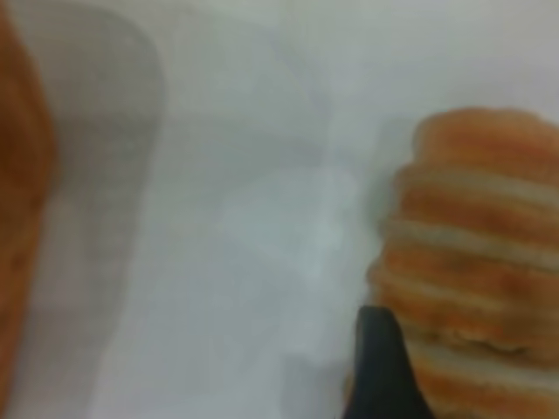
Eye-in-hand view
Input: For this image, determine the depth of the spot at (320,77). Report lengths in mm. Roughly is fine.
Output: 192 mm from the camera.
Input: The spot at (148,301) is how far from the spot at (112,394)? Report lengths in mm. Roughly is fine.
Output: I get 35 mm.
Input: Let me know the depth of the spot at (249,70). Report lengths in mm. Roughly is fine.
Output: Somewhere near 195 mm.
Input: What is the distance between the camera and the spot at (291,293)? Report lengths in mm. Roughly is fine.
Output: That's 185 mm.
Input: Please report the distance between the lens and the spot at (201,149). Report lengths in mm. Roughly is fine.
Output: 194 mm from the camera.
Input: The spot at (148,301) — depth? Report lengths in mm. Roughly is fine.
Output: Depth: 191 mm.
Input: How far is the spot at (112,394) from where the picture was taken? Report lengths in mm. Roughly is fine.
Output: The camera is 189 mm from the spot at (112,394).
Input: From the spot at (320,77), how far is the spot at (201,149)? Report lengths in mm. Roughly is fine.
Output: Roughly 51 mm.
